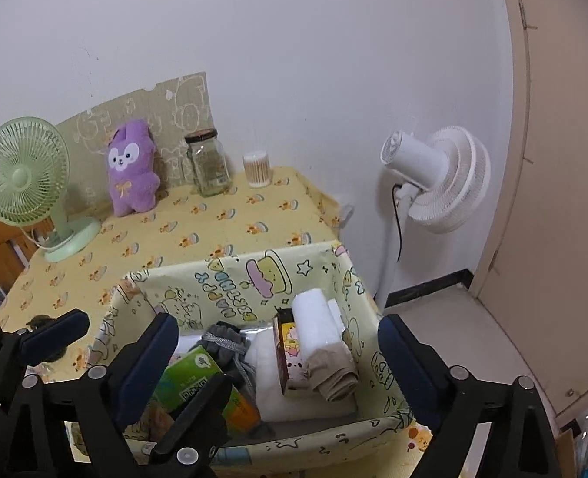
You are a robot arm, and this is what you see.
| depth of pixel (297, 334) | 18.7 centimetres |
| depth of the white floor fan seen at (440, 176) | 56.3 centimetres |
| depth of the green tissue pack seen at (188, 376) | 15.7 centimetres |
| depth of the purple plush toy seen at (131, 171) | 50.3 centimetres |
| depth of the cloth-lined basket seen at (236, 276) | 21.6 centimetres |
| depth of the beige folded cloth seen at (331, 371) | 14.3 centimetres |
